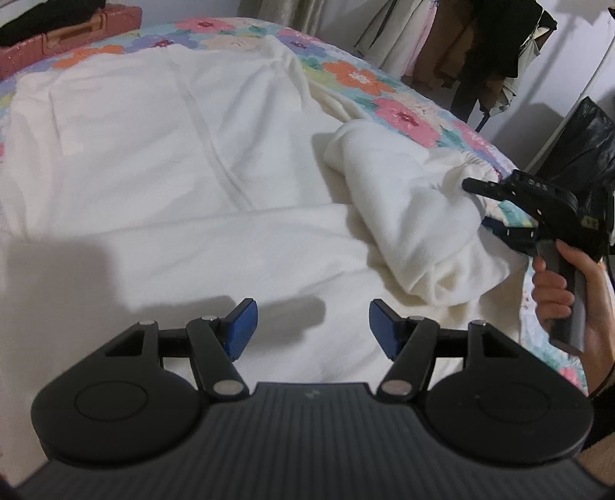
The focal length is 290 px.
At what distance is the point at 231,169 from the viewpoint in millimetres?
250

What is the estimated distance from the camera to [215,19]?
0.610m

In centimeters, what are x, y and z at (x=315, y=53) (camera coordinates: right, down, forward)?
(1.1, -45.3, 59.7)

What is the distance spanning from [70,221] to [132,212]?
0.056 meters

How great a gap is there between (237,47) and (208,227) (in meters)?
0.492

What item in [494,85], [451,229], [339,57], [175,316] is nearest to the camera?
[175,316]

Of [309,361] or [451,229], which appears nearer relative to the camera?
[309,361]

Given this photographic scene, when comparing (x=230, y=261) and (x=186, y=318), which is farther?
(x=230, y=261)

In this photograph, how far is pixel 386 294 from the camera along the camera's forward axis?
222 millimetres

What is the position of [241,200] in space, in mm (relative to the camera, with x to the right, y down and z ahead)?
(-57, -32, 233)

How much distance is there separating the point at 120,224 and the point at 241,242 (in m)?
0.097

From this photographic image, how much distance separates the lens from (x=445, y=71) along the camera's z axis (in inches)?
31.64

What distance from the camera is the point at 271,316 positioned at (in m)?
0.182

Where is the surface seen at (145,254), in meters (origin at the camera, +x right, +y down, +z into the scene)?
(-0.116, 0.011, 0.177)

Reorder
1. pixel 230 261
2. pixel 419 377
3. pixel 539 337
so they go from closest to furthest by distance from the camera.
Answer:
1. pixel 419 377
2. pixel 230 261
3. pixel 539 337

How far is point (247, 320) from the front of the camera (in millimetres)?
125

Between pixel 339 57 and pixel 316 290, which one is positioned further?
pixel 339 57

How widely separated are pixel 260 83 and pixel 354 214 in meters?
0.242

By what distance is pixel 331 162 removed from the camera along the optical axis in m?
0.284

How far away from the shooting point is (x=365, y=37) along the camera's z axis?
0.981 m

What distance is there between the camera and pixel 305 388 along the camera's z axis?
6.0 centimetres

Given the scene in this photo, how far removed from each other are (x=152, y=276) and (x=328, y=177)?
18.7 cm

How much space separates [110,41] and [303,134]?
0.543 metres
